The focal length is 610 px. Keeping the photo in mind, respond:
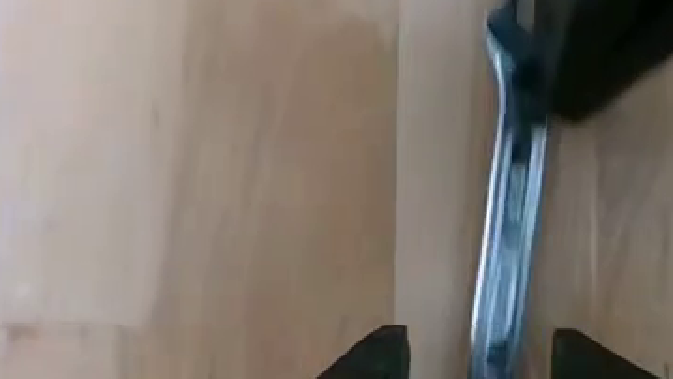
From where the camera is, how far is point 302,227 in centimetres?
12.7

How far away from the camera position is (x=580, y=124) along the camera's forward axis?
0.13 meters

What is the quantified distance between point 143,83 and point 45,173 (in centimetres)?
2.6

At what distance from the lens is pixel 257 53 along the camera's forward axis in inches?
5.21

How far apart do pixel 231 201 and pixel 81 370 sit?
0.04 meters

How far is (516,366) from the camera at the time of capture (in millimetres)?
119

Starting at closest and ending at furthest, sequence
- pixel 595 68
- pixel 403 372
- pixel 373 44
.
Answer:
1. pixel 403 372
2. pixel 595 68
3. pixel 373 44

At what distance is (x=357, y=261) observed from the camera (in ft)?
0.41

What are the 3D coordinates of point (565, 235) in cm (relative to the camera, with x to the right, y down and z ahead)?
(4.9, 1.0, 12.6)

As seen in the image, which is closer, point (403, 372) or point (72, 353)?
point (403, 372)

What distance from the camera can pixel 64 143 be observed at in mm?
130

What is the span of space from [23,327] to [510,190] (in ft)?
0.33

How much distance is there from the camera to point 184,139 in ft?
0.42

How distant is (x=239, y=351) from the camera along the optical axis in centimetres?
12.3

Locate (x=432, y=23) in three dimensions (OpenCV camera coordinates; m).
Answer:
(0.021, -0.036, 0.133)

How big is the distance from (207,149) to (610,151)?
0.282ft

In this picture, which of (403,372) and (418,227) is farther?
(418,227)

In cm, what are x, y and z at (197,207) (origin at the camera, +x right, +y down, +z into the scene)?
(-2.7, 0.4, 12.7)

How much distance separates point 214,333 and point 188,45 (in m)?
0.06

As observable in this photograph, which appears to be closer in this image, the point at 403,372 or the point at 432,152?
the point at 403,372

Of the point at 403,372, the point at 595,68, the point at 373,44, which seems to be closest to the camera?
the point at 403,372

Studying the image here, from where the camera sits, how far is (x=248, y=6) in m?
0.13

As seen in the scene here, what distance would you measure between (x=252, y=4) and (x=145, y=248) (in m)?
0.06
